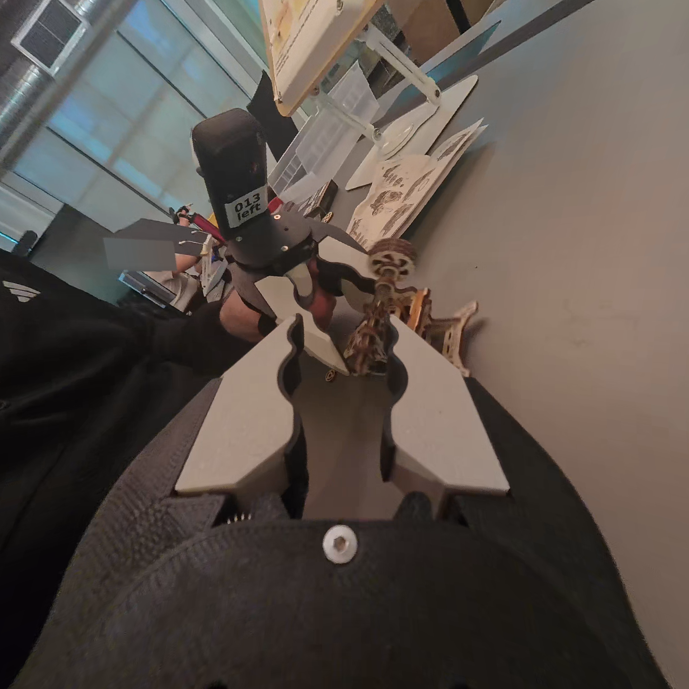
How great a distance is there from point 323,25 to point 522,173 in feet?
0.979

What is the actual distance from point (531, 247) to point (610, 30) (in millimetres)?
241

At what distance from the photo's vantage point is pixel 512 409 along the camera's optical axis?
15.5 centimetres

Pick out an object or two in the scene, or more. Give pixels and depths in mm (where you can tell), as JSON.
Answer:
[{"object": "model", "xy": [367, 335], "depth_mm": 184}, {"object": "clear box", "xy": [328, 137]}, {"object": "wheel", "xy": [393, 257], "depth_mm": 181}]

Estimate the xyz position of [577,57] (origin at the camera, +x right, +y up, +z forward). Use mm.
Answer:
(216, 266, 268)

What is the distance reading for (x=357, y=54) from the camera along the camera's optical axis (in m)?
4.477

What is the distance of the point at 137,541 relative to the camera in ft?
0.173

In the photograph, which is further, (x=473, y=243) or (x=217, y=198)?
(x=473, y=243)

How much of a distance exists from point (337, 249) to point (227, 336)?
0.520ft

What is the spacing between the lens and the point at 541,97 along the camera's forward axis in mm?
276

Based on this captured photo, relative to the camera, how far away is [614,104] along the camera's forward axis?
210 mm

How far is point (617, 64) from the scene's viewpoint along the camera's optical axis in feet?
0.748

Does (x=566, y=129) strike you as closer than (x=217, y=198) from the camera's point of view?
No

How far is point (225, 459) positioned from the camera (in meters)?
0.067

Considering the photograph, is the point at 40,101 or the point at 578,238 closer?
the point at 578,238

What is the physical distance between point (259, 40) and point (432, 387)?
608.4 centimetres

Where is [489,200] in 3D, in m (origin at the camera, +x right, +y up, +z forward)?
(0.129, 0.128, 0.256)

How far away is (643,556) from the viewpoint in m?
0.101
